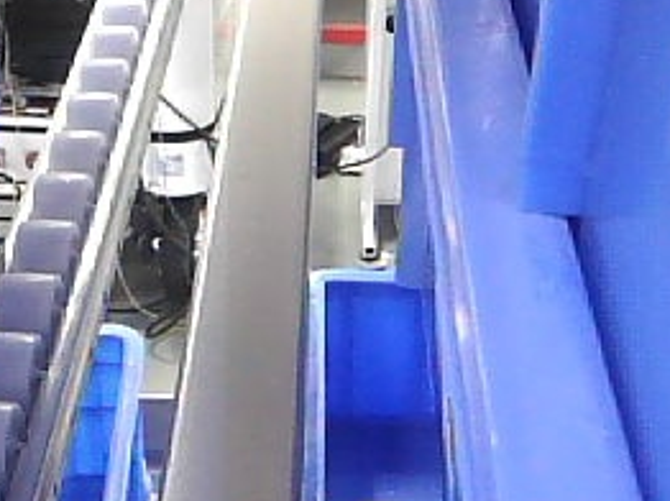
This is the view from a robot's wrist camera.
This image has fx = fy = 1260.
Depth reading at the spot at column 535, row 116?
8.0 inches

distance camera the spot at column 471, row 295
7.7 inches

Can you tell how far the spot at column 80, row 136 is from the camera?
21.8 inches

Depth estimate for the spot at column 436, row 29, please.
11.3 inches

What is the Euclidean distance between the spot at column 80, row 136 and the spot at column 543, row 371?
16.0 inches

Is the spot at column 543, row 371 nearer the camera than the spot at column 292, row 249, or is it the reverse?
the spot at column 543, row 371

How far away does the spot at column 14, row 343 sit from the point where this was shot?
16.9 inches

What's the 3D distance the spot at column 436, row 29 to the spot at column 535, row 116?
3.5 inches

